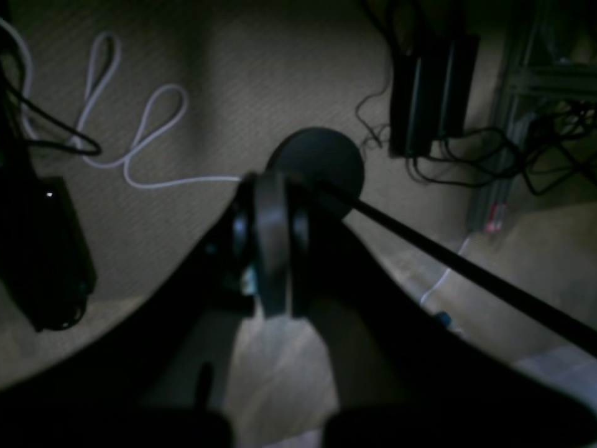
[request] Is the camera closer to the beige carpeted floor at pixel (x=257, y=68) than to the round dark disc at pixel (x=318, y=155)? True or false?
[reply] true
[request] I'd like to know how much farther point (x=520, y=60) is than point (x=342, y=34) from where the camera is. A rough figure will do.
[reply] 8 centimeters behind.
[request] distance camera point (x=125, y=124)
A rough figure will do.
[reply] Looks like 31 centimeters.
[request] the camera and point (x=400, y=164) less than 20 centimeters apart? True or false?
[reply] false
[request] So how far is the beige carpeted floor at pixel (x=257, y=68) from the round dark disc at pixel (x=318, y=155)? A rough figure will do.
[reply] Close to 11 centimeters.
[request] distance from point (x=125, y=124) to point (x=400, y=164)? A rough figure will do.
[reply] Just about 32 centimeters.
